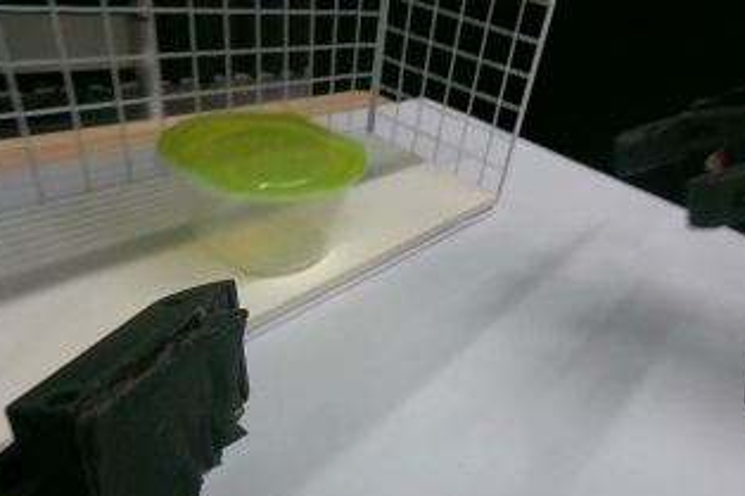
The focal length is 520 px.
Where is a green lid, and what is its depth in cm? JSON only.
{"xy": [262, 155], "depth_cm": 28.5}
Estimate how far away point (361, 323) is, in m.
0.300
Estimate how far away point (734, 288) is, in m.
0.433
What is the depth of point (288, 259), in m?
0.290
